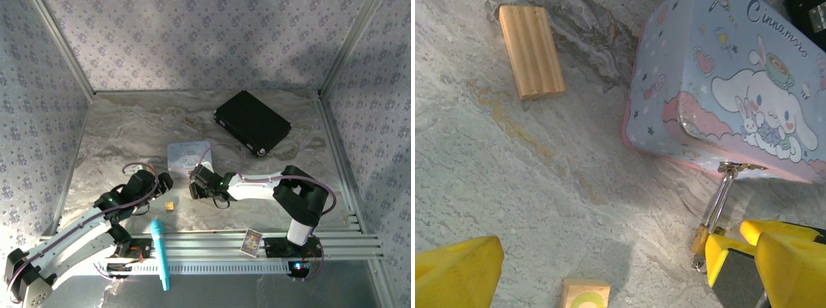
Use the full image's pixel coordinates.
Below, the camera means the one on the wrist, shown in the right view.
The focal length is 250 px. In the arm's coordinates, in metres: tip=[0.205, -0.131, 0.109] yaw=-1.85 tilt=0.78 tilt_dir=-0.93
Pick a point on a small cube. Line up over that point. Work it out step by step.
Small cube: pixel (585, 295)
Going straight down, the gripper lands at: (556, 222)
Offset right in the image ~ 0.016 m
Offset up in the image ~ -0.046 m
Image right, in the arm's axes = (cos(yaw), sin(yaw)) = (cos(-1.85), sin(-1.85)) = (-0.276, -0.961)
Image up, in the arm's axes = (-sin(yaw), cos(yaw)) = (0.961, -0.276)
Move = offset right * image right + offset up * image up = 0.016 * (-0.276, -0.961) + (-0.046) * (0.961, -0.276) = (-0.049, -0.003) m
Target = tip + move = (0.205, -0.131) + (-0.049, -0.003) = (0.156, -0.134) m
Distance to move = sqrt((-0.049)**2 + (-0.003)**2) = 0.049 m
Lined up before the move (within 0.02 m)? 0.049 >= 0.02, so no
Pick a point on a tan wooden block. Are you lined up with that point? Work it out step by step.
Tan wooden block: pixel (532, 51)
Going straight down, the gripper lands at: (556, 222)
Offset right in the image ~ -0.026 m
Offset up in the image ~ 0.113 m
Image right, in the arm's axes = (cos(yaw), sin(yaw)) = (cos(-1.85), sin(-1.85)) = (-0.276, -0.961)
Image up, in the arm's axes = (-sin(yaw), cos(yaw)) = (0.961, -0.276)
Move = offset right * image right + offset up * image up = -0.026 * (-0.276, -0.961) + 0.113 * (0.961, -0.276) = (0.116, -0.006) m
Target = tip + move = (0.205, -0.131) + (0.116, -0.006) = (0.321, -0.137) m
Distance to move = sqrt(0.116**2 + (-0.006)**2) = 0.116 m
Lined up (within 0.02 m)? 0.116 >= 0.02, so no
